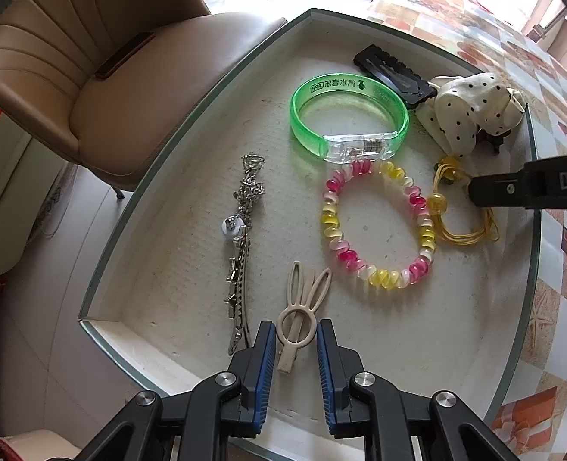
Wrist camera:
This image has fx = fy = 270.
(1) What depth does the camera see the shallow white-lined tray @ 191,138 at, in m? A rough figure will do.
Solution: Roughly 0.14 m.
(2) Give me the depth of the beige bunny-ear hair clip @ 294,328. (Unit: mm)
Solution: Close to 125 mm.
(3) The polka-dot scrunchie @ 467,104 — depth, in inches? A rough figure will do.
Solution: I'd say 5 in.
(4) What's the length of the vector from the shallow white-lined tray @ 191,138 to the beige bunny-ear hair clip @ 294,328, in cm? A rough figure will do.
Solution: The distance is about 12 cm.
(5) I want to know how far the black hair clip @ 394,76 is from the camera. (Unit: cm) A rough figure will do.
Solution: The camera is 17 cm from the black hair clip @ 394,76.
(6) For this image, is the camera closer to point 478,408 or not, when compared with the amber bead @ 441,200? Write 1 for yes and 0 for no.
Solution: 1
